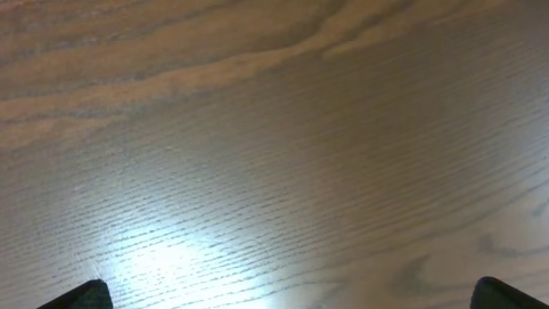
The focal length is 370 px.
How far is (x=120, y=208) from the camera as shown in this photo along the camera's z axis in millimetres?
263

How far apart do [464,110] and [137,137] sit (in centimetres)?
23.9

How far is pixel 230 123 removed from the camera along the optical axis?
0.258 m

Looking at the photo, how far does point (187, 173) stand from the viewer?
0.263 metres

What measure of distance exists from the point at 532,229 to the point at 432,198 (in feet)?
0.349

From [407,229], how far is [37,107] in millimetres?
281

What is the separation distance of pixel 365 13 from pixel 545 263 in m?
0.280

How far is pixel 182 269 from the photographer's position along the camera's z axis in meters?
0.280

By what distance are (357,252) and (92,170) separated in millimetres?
207

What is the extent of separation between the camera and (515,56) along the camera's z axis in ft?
0.890

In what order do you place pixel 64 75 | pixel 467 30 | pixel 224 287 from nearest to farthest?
pixel 64 75, pixel 467 30, pixel 224 287

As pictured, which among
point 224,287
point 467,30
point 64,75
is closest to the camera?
point 64,75

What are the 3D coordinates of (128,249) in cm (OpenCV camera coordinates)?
(-10.7, 7.0, 27.1)

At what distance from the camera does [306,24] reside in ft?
0.814

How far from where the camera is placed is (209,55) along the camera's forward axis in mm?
245

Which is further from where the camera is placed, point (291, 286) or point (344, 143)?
point (291, 286)

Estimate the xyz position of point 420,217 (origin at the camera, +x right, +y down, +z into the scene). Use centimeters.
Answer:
(11.9, 5.1, 29.5)

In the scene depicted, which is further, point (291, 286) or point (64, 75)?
point (291, 286)

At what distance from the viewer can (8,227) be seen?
0.257m

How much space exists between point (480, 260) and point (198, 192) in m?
0.248

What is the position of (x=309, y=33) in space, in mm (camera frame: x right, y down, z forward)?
(23, -80, 250)

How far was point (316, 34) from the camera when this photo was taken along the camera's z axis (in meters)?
0.250

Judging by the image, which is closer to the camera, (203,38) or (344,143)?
(203,38)
